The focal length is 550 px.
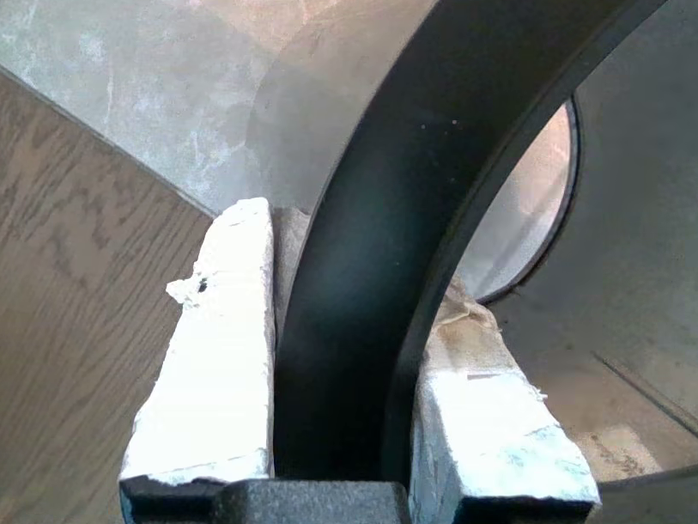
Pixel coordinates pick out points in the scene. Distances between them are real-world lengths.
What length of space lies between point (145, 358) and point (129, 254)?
10.3 cm

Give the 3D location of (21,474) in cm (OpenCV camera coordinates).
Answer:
(-34.2, 22.3, 54.2)

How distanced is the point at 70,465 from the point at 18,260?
0.216 metres

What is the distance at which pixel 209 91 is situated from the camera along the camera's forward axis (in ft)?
1.650

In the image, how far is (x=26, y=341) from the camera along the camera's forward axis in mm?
528

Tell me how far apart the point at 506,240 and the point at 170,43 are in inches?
14.09

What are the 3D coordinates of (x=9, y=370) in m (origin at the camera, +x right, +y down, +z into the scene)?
(-0.350, 0.113, 0.532)

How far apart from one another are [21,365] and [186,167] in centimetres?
26.8

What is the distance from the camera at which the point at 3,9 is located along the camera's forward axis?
502 mm

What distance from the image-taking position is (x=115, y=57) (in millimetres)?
503

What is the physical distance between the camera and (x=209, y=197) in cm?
50.8

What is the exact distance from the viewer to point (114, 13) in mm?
501

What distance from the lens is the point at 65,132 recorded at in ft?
1.673

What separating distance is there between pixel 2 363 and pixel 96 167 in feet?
0.751

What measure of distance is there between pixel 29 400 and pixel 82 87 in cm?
32.3

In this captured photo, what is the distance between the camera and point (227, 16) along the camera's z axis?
19.62 inches

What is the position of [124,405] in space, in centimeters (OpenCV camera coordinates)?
(-22.3, 14.3, 52.8)

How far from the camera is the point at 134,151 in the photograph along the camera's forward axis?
1.668 feet
